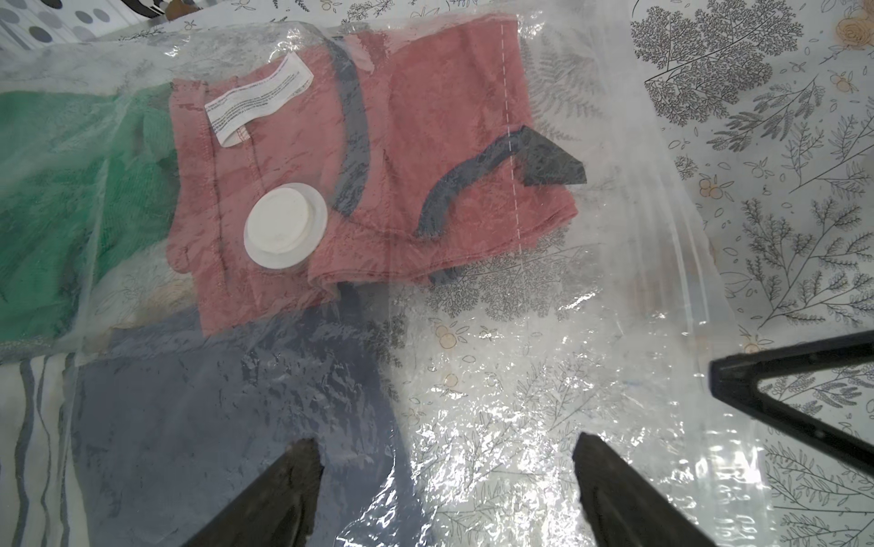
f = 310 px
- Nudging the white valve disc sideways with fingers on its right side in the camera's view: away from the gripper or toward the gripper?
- Away from the gripper
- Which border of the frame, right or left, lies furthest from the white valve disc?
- Right
